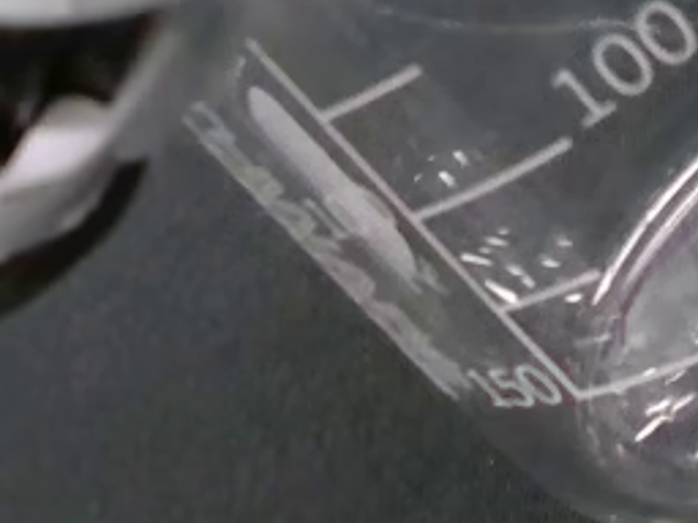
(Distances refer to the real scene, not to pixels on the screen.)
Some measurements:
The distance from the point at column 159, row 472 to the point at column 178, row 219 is 51 millimeters.
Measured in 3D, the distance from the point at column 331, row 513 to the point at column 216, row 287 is 53 millimeters.
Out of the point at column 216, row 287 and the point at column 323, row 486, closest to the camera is the point at column 323, row 486.
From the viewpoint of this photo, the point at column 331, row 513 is 189 millimeters away.
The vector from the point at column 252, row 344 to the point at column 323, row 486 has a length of 32 millimeters.
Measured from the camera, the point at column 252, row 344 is 219 millimeters away.
